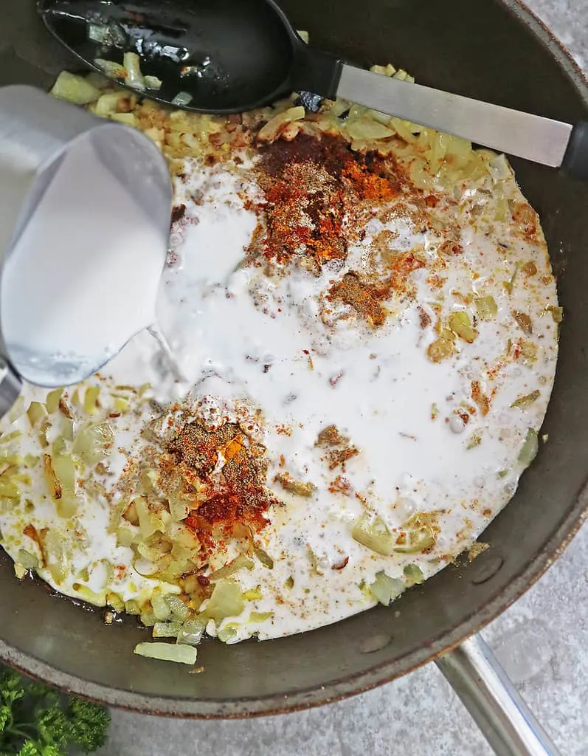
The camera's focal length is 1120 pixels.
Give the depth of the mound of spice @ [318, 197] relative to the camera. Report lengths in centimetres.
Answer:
It's about 44.2 cm away.
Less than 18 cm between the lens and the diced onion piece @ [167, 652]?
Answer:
No.
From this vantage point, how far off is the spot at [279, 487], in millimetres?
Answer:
429 mm from the camera.
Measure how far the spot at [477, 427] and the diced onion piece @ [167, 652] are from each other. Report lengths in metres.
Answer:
~0.147 m
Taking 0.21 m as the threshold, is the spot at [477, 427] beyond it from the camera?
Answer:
Yes.
